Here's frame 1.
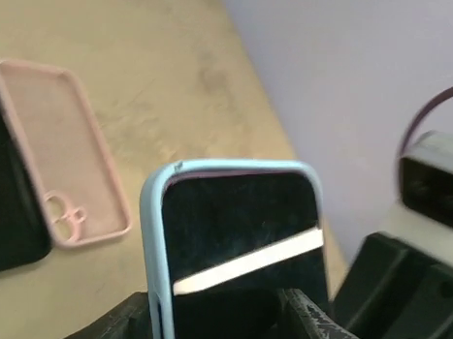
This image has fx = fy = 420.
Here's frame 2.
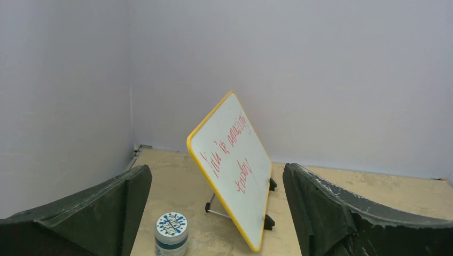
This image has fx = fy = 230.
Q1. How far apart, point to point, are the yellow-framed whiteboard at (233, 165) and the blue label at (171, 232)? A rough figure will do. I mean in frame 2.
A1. About 18 centimeters, straight-line.

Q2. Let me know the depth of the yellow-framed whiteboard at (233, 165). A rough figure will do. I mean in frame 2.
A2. About 50 centimeters from the camera.

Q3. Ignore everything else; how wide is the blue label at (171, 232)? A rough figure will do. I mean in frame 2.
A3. Best guess: 5 centimeters.

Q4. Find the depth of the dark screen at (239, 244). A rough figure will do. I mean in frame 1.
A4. 13 centimeters from the camera.

